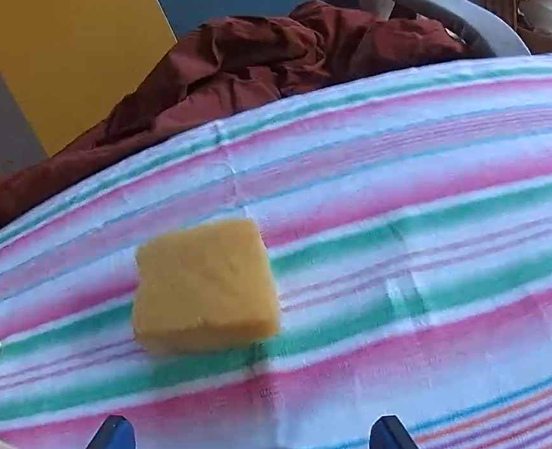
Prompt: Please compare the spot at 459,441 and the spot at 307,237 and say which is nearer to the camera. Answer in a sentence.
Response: Of the spot at 459,441 and the spot at 307,237, the one in front from the camera's view is the spot at 459,441.

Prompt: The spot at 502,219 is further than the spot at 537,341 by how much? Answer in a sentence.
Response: The depth of the spot at 502,219 minus the depth of the spot at 537,341 comes out to 1.9 inches.

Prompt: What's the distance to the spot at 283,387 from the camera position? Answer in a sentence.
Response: The spot at 283,387 appears at a camera distance of 6.1 inches.

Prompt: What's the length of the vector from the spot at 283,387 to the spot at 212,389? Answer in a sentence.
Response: Taking depth into account, the spot at 283,387 and the spot at 212,389 are 1.3 inches apart.

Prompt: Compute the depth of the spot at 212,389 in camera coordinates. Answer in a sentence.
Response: The spot at 212,389 appears at a camera distance of 6.4 inches.

